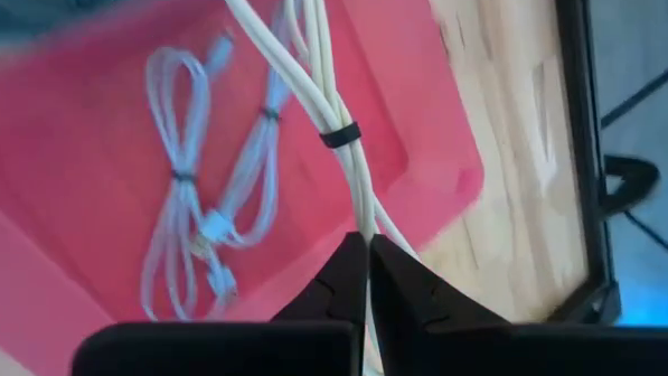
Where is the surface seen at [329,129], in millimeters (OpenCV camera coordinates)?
(-1, -16, 97)

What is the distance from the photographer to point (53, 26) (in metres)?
0.18

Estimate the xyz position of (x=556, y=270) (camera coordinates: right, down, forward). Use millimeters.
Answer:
(247, 91, 404)

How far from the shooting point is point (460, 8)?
28.3 centimetres

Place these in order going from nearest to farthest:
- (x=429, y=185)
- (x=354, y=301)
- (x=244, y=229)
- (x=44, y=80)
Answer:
(x=354, y=301)
(x=44, y=80)
(x=244, y=229)
(x=429, y=185)

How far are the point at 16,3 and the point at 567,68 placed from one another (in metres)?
0.42

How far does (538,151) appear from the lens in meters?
0.35

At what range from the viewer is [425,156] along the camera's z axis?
10.45 inches

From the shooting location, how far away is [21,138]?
18.0 cm

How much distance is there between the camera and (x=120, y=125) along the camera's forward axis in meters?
0.20

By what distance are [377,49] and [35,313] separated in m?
0.25

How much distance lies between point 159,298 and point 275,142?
119 millimetres

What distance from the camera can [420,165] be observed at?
0.905 ft

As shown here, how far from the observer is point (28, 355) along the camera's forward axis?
6.89 inches

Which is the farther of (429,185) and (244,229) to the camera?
(429,185)

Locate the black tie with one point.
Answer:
(338, 134)

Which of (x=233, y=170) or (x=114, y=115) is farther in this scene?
(x=233, y=170)

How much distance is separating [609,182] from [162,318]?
0.46 meters

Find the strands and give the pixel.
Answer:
[361, 212]
